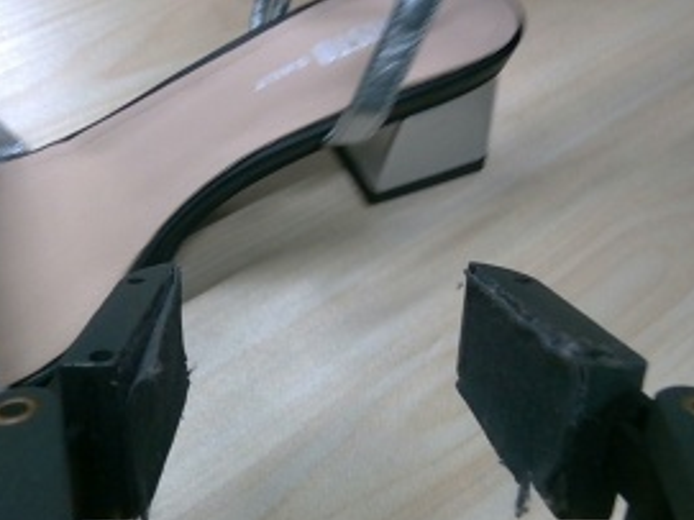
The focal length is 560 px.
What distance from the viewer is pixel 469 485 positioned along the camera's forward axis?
0.486 ft

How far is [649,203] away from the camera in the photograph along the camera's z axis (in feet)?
0.692

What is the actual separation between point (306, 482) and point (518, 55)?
208 mm

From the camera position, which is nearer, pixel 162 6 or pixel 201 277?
pixel 201 277

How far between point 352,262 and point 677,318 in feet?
0.330

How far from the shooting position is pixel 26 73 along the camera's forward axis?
0.232 metres

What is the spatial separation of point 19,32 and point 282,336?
209 mm

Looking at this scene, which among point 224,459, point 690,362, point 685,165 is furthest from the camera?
point 685,165

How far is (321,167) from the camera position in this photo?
0.211m

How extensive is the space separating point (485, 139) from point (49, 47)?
19.9cm

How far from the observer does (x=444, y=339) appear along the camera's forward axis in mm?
173

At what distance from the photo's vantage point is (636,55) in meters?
0.264

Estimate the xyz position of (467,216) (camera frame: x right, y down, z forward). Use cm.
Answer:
(4.1, -1.5, 20.1)

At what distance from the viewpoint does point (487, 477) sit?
0.491 ft

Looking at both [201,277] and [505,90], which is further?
[505,90]

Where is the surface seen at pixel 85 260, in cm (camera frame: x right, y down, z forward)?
(-8.5, 0.0, 17.2)

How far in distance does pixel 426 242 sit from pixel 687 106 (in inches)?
5.31

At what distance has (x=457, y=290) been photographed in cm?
18.3

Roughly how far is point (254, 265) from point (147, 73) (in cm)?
11.6

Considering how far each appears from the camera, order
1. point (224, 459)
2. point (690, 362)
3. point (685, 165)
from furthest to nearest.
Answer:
point (685, 165) → point (690, 362) → point (224, 459)

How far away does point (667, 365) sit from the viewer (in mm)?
173

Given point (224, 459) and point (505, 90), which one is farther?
point (505, 90)

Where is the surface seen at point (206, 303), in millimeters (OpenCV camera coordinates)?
(-45, 14, 172)
